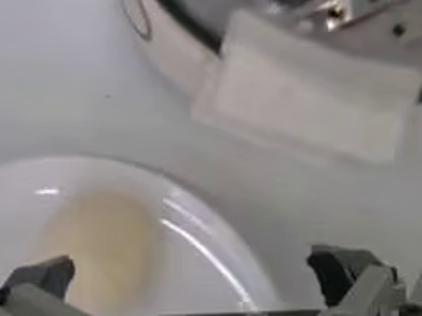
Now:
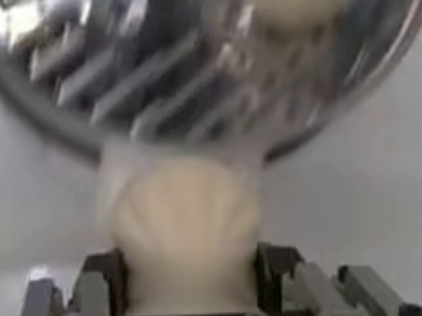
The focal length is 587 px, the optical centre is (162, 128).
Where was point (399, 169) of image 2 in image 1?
out of view
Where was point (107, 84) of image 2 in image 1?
out of view
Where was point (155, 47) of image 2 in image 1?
out of view
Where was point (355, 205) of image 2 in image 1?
out of view
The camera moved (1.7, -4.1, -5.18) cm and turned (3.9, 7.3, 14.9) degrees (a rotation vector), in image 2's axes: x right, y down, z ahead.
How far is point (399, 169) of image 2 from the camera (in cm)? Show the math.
Match in image 1: out of view, so can't triangulate
Depth ~ 55.3 cm
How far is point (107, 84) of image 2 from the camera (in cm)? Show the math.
Match in image 1: out of view, so can't triangulate
Depth ~ 36.9 cm
